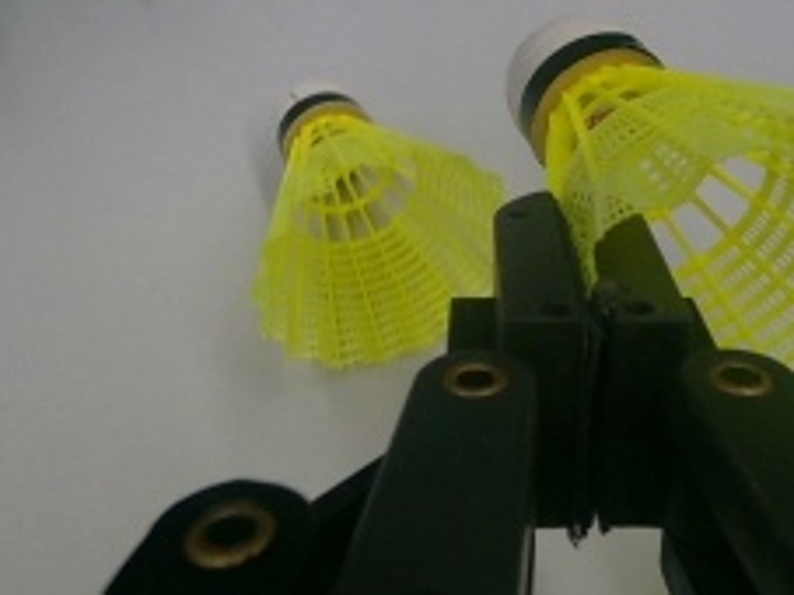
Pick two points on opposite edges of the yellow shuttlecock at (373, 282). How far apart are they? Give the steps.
Real span ≈ 6.0 cm
Edge pixels: (361, 363), (396, 135)
Span in the image = sqrt((396 - 361)^2 + (363 - 135)^2) = 231 px
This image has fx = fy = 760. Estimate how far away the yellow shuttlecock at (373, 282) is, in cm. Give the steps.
Distance from the camera = focal length * real span / span in the image = 760 * 6.0 / 231 = 19.7 cm
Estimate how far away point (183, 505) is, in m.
0.060
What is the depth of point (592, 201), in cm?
9.9
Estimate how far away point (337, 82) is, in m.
0.249
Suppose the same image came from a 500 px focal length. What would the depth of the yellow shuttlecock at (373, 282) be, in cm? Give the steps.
Distance from the camera = focal length * real span / span in the image = 500 * 6.0 / 231 = 13.0 cm
